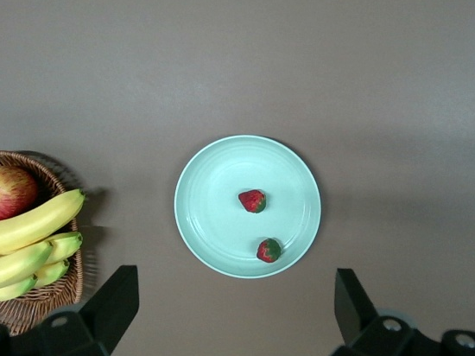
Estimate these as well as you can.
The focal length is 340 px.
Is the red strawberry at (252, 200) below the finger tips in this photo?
No
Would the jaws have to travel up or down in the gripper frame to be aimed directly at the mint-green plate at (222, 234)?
Down
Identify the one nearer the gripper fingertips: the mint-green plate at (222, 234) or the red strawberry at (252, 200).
The red strawberry
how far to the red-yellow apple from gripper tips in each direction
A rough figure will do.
Left: 12 in / up: 0 in / forward: 11 in
